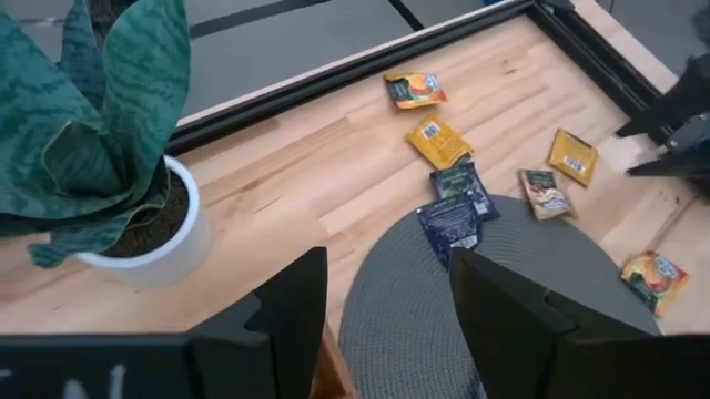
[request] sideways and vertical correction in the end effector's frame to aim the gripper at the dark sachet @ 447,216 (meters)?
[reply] 0.087 to the right; 0.093 down
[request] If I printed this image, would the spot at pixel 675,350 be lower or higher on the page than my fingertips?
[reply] Lower
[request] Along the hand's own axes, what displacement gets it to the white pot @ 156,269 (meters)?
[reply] 0.166 to the left; 0.087 down; 0.144 forward
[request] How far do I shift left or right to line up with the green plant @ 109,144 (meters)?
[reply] 0.153 to the left
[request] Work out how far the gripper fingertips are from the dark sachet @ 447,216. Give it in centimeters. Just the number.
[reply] 29.9
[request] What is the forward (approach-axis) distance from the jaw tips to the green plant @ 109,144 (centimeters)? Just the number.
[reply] 10.6
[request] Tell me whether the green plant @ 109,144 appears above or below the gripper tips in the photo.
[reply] Above
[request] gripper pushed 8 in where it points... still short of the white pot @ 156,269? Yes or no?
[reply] No
